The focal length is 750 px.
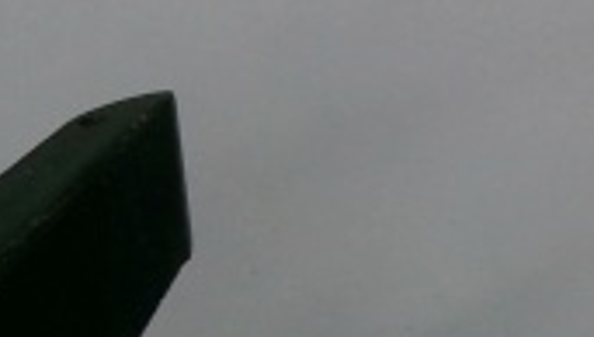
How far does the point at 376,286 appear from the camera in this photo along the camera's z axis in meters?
0.171

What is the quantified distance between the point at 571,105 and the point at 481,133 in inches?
1.13

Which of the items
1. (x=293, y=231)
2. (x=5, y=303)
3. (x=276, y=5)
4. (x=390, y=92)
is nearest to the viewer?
(x=5, y=303)

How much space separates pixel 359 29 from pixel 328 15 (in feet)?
0.037

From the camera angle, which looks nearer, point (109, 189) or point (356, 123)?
point (109, 189)

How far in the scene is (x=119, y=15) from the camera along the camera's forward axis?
0.231 metres

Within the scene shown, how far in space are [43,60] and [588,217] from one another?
0.500ft

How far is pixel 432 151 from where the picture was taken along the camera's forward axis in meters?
0.193

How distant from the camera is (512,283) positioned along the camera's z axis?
168 millimetres

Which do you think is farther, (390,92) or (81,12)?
(81,12)

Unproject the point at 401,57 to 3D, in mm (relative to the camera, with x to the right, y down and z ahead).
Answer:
(30, -32, 215)

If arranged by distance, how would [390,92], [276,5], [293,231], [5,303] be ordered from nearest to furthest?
[5,303], [293,231], [390,92], [276,5]

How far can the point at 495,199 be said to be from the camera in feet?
0.599

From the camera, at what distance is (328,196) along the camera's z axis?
18.7 cm

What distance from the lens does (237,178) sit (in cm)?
19.1

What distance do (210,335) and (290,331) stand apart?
0.016m

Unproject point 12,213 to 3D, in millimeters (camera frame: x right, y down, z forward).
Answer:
(-25, 4, 74)

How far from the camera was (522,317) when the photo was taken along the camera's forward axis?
16.3cm

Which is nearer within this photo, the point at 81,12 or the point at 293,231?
the point at 293,231

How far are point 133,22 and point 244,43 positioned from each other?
3.4 centimetres

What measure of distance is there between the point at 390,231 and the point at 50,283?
11.4cm

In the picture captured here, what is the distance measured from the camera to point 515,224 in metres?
0.178

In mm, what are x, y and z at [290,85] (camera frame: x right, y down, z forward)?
(-1, -23, 210)
